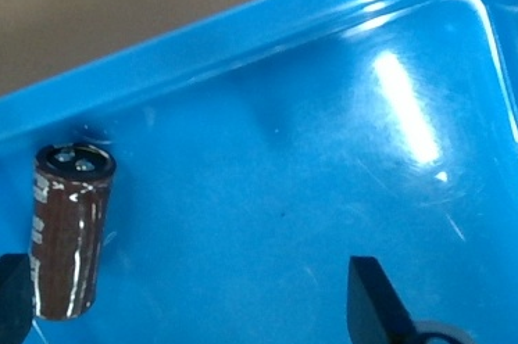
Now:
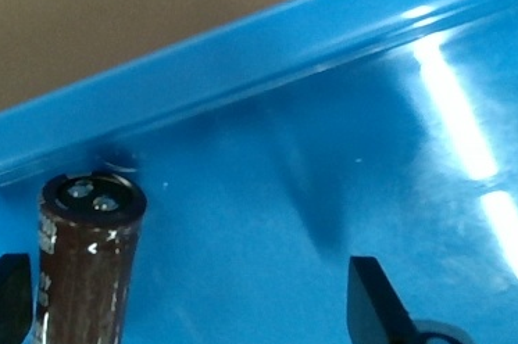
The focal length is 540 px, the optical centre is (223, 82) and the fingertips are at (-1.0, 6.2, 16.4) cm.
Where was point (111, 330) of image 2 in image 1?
[90, 262]
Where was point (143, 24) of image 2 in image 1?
[113, 29]
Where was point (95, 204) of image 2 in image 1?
[77, 166]
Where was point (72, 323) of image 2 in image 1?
[60, 257]
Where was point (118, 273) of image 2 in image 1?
[95, 218]
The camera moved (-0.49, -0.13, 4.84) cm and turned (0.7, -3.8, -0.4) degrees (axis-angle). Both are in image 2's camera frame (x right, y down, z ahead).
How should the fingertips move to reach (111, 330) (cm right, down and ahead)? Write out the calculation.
Match in image 1: (90, 262)
Lens distortion: small
Without the rotation = (90, 262) rotated by (-0.7, 3.8, 0.4) degrees = (126, 266)
Disparity in y = 266 − 330 = -64 px
Pixels from centre = 266 − 82 = 184 px
Depth = (focal length × move down − pixels from centre × move ahead) ÷ disparity = (540 × (-0.13) − 184 × 4.84) ÷ (-64) = (-70.2 − 890.56) ÷ (-64) = -960.76 ÷ (-64) = 15.0 cm
Right of the camera = (x − centre x) × depth ÷ focal length = (111 − 223) × 15.0 ÷ 540 = -3.1 cm
Down from the camera = (y − centre y) × depth ÷ focal length = (330 − 82) × 15.0 ÷ 540 = 6.9 cm
Offset = (right, down, depth) − fingertips = (-3.1, 6.9, 15.0) − (-1.0, 6.2, 16.4) = (-2.1, 0.7, -1.4) cm
Between the fingers? maybe
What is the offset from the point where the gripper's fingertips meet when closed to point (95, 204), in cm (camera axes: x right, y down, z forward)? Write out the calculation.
Match in image 1: (77, 166)
Lens distortion: small
Without the rotation = (77, 166) rotated by (-0.7, 3.8, 0.4) degrees = (114, 171)
Disparity in y = 171 − 204 = -33 px
Pixels from centre = 171 − 82 = 89 px
Depth = (focal length × move down − pixels from centre × move ahead) ÷ disparity = (540 × (-0.13) − 89 × 4.84) ÷ (-33) = (-70.2 − 430.76) ÷ (-33) = -500.96 ÷ (-33) = 15.2 cm
Right of the camera = (x − centre x) × depth ÷ focal length = (95 − 223) × 15.2 ÷ 540 = -3.6 cm
Down from the camera = (y − centre y) × depth ÷ focal length = (204 − 82) × 15.2 ÷ 540 = 3.4 cm
Offset = (right, down, depth) − fingertips = (-3.6, 3.4, 15.2) − (-1.0, 6.2, 16.4) = (-2.6, -2.8, -1.2) cm
Between the fingers? no
